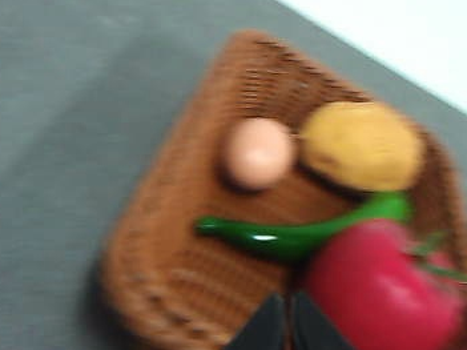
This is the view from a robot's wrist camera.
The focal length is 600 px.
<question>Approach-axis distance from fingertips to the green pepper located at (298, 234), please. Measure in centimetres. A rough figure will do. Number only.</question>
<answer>20</answer>
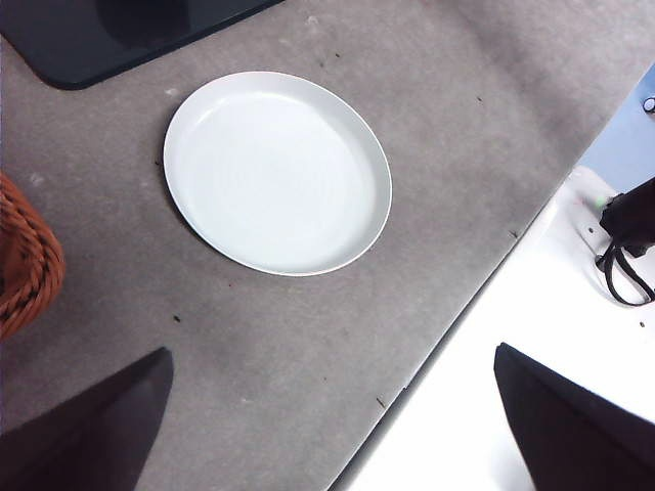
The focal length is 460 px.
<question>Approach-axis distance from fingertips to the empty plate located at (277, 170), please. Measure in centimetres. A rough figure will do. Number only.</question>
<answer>28</answer>
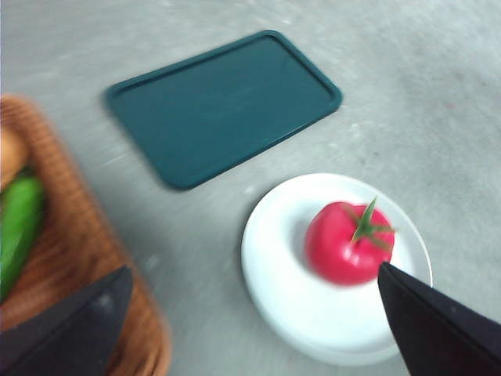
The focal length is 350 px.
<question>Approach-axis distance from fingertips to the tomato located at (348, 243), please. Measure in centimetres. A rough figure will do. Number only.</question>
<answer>16</answer>
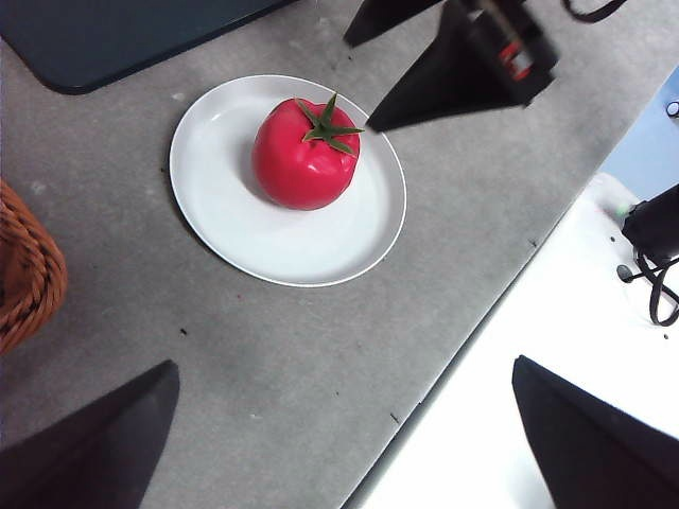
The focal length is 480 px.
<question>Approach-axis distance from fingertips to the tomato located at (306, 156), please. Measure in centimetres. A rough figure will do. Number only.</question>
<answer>23</answer>
